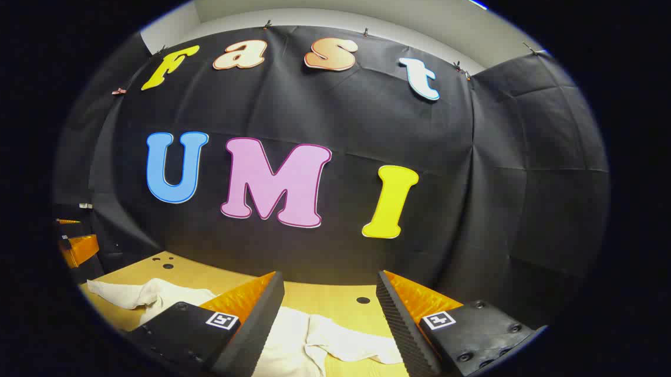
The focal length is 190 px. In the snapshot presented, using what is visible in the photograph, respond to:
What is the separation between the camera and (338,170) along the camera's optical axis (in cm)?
64.0

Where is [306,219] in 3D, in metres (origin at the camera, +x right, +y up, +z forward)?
(-0.099, -0.121, 0.635)

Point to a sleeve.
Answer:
[356, 344]

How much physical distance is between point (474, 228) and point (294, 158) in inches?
31.49

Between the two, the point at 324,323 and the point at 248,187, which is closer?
the point at 324,323

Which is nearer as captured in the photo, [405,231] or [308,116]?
[308,116]

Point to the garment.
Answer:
[288, 353]

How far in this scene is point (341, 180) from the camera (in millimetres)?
645

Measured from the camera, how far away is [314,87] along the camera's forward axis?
0.602 meters

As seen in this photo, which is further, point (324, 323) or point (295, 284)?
point (295, 284)

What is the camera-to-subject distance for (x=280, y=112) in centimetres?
58.9

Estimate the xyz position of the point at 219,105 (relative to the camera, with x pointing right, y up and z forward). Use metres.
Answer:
(-0.438, 0.362, 0.552)

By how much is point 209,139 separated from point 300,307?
2.476 feet

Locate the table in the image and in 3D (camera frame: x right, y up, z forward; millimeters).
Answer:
(329,294), at (-21, -479, 642)

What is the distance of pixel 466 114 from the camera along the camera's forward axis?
71.6cm

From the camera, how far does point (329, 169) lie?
63.4 centimetres

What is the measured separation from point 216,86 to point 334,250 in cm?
89.0

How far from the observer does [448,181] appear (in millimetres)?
717

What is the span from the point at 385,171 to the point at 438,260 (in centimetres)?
55.5

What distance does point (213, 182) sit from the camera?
22.55 inches
